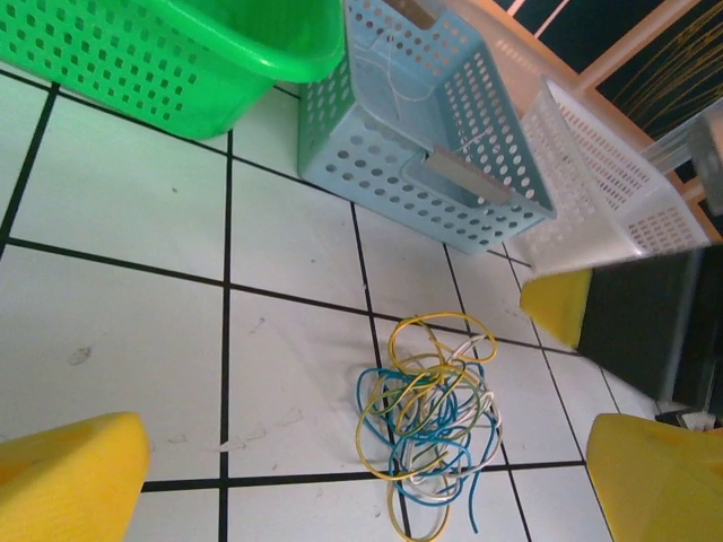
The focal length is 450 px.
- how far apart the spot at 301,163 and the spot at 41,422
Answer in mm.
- 223 mm
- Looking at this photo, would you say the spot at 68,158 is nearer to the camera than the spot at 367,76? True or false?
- true
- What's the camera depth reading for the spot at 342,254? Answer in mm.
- 313 mm
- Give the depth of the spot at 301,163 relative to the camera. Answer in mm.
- 325 mm
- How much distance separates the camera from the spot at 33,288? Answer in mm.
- 186 mm
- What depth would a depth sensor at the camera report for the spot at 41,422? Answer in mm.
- 165 mm
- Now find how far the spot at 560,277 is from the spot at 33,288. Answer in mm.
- 223 mm
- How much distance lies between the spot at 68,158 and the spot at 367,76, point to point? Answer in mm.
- 331 mm
